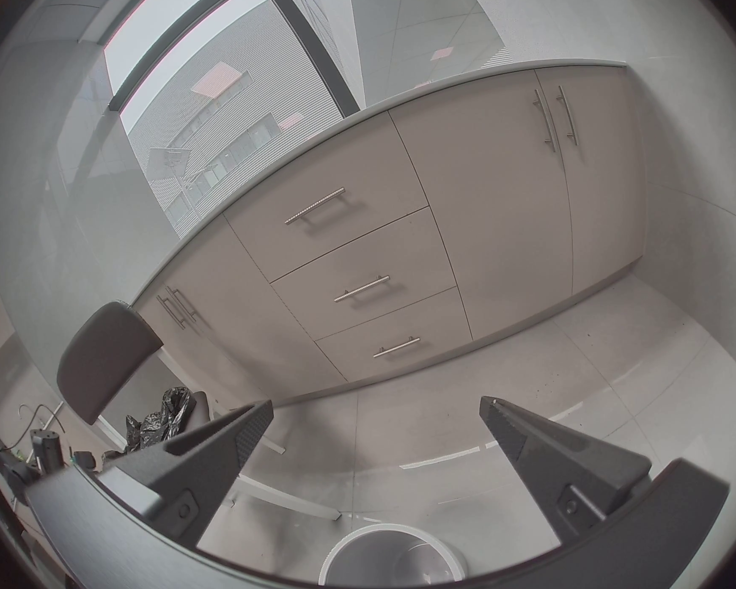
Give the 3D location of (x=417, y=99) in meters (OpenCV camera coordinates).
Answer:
(0.098, -0.391, 0.343)

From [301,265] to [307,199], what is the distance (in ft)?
0.54

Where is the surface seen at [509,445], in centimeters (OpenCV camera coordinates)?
(5.3, 5.6, 6.2)

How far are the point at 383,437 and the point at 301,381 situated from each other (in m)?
0.36

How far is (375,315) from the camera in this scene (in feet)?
1.99

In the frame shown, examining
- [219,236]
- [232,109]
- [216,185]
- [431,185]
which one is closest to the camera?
[431,185]

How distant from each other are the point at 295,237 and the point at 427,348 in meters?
0.50

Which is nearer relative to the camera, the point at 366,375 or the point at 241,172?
the point at 366,375

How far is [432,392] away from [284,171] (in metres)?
0.78

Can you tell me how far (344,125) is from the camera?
1.216 feet

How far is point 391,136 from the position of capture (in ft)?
1.26

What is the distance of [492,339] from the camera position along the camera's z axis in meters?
0.72

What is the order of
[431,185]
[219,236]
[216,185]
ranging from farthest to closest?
[216,185] → [219,236] → [431,185]

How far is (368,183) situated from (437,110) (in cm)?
21.1

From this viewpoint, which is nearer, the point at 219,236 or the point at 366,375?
the point at 219,236

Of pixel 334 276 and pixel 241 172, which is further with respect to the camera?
pixel 241 172

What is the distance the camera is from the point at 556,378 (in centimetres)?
50.0

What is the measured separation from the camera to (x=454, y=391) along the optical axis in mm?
659

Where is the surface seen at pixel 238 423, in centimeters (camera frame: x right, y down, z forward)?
(-4.7, 4.7, 6.5)

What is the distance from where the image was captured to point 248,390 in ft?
2.70

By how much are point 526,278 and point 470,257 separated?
19.7 cm

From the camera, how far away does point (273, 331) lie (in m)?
0.65

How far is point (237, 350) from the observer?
701mm
